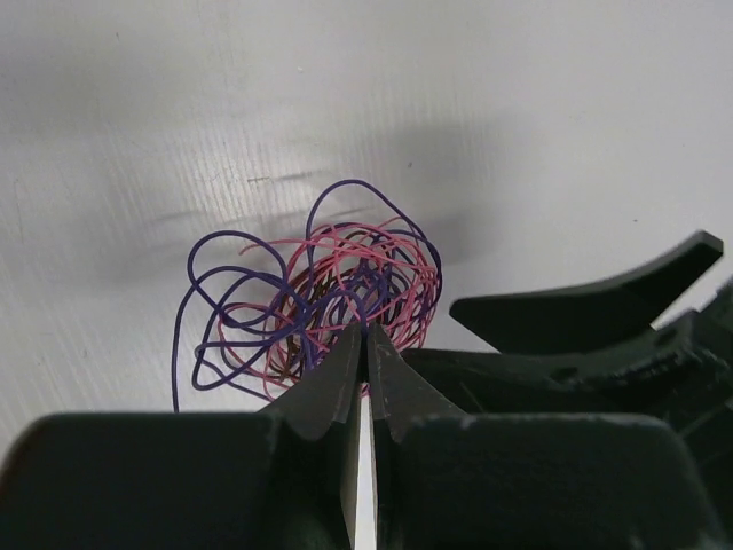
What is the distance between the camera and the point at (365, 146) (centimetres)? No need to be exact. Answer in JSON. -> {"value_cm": 23}
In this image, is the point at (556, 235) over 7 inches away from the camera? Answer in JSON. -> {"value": true}
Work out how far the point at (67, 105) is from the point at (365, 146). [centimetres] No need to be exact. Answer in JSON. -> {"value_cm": 13}
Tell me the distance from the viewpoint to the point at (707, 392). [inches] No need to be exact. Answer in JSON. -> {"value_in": 5}
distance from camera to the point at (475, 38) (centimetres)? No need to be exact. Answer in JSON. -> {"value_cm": 25}
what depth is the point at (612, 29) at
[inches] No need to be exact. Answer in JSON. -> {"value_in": 11}
